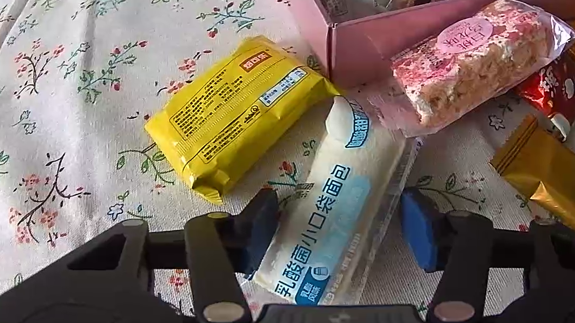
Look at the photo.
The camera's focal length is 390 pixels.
Moving the red packet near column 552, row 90 toward the yellow snack bag near column 229, row 116: is that a move to the left or to the right in this view?
A) left
B) right
-> A) left
If the robot picked up the yellow snack bag near column 229, row 116, which horizontal direction would it need to carry it to reach the pink box near column 348, row 50?
A) right
B) left
-> A) right
To drag the yellow snack bag near column 229, row 116 across to the pink box near column 348, row 50, does it go up or down in the image?
A) down
B) up
-> B) up
